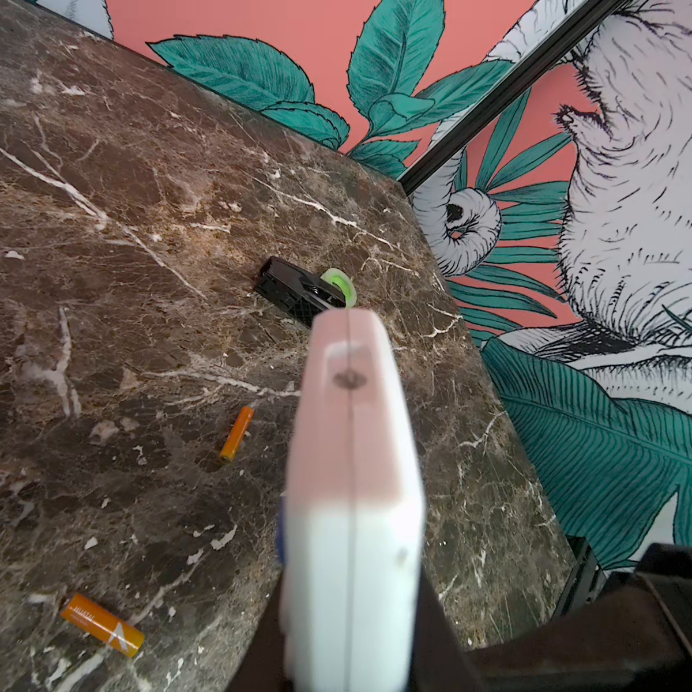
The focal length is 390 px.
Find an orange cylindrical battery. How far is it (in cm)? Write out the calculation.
Position in the image: (82, 611)
Edges: (68, 603), (140, 647)
Span in pixels = √((140 − 68)² + (647 − 603)²) = 84 px
Real span ≈ 4.3 cm
Distance from the camera = focal length × real span ÷ span in pixels = 390 × 4.3 ÷ 84 = 20.0 cm
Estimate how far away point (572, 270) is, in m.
0.677
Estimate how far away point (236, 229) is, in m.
0.406
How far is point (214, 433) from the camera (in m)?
0.294
